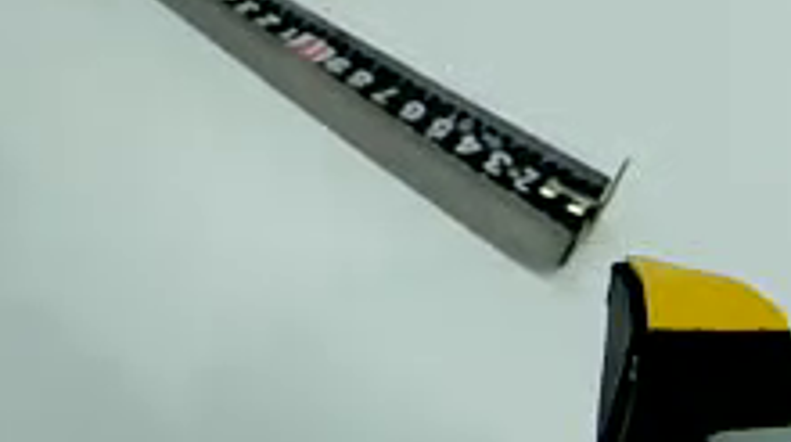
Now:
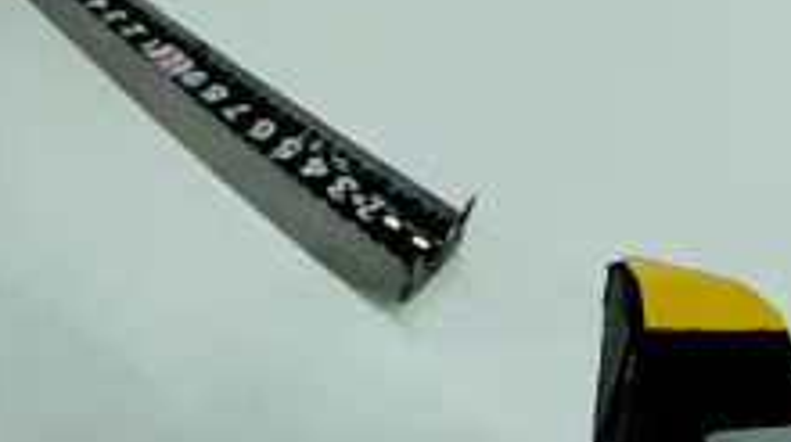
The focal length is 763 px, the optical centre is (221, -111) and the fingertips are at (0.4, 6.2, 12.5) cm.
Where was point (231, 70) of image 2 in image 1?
[375, 56]
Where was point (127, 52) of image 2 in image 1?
[264, 41]
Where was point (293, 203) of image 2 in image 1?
[446, 178]
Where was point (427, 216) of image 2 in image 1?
[580, 183]
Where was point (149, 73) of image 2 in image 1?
[289, 61]
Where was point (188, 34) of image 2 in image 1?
[326, 23]
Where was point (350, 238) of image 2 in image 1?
[508, 209]
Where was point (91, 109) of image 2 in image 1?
[220, 96]
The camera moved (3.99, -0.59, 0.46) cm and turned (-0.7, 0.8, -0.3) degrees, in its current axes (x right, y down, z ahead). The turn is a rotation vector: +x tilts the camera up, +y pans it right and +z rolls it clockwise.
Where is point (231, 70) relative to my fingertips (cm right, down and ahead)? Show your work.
Match in image 1: (375, 56)
Lens distortion: small
Corrected for the turn = (375, 56) rotated by (0.7, -0.8, 0.3) degrees = (363, 47)
Shift in x = 363 − 231 = 132 px
Pixels from centre = 363 − 221 = 142 px
Depth = (focal length × move right − pixels from centre × move ahead) / shift = (763 × 3.99 − 142 × 0.46) / 132 = (3044.37 − 65.32) / 132 = 2979.05 / 132 = 22.6 cm
Right of the camera = (x − centre x) × depth / focal length = (231 − 221) × 22.6 / 763 = 0.3 cm
Down from the camera = (y − centre y) × depth / focal length = (70 − (-111)) × 22.6 / 763 = 5.4 cm
Offset = (right, down, depth) − fingertips = (0.3, 5.4, 22.6) − (0.4, 6.2, 12.5) = (-0.1, -0.8, 10.1) cm
Between the fingers? no
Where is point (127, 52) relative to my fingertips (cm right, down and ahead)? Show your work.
Match in image 1: (264, 41)
Lens distortion: small
Corrected for the turn = (264, 41) rotated by (0.7, -0.8, 0.3) degrees = (252, 31)
Shift in x = 252 − 127 = 125 px
Pixels from centre = 252 − 221 = 31 px
Depth = (focal length × move right − pixels from centre × move ahead) / shift = (763 × 3.99 − 31 × 0.46) / 125 = (3044.37 − 14.26) / 125 = 3030.11 / 125 = 24.2 cm
Right of the camera = (x − centre x) × depth / focal length = (127 − 221) × 24.2 / 763 = -3.0 cm
Down from the camera = (y − centre y) × depth / focal length = (52 − (-111)) × 24.2 / 763 = 5.2 cm
Offset = (right, down, depth) − fingertips = (-3.0, 5.2, 24.2) − (0.4, 6.2, 12.5) = (-3.4, -1.0, 11.7) cm
Between the fingers? no
